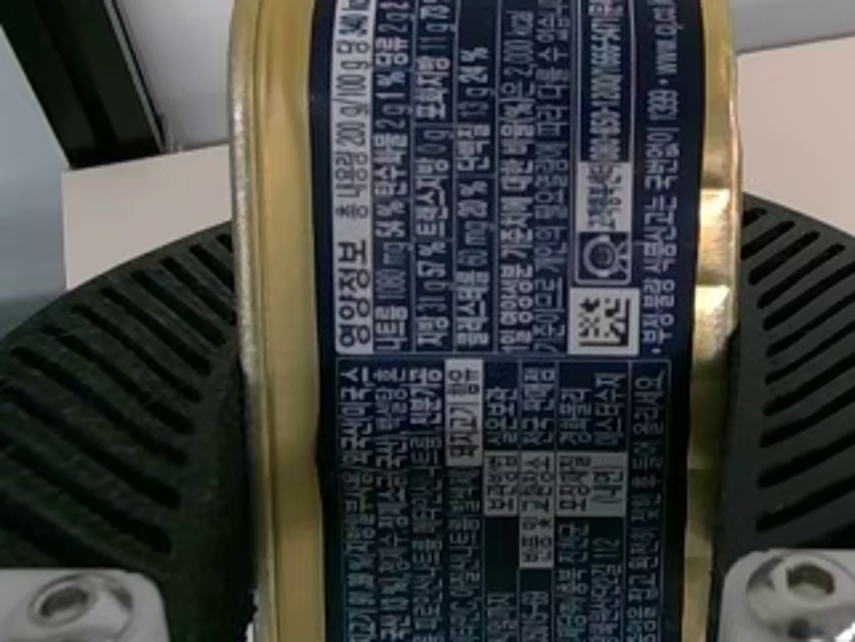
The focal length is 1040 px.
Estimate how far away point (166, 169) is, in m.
0.48
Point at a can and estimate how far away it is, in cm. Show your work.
Pixel: (504, 355)
Edge pixels: (243, 363), (728, 343)
Apparent span = sqrt((728 - 243)^2 + (363 - 343)^2) = 485 px
True span ≈ 4.7 cm
Distance from the camera = focal length * true span / apparent span = 1040 * 4.7 / 485 = 10.1 cm
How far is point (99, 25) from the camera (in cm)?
43.7
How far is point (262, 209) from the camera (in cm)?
9.7
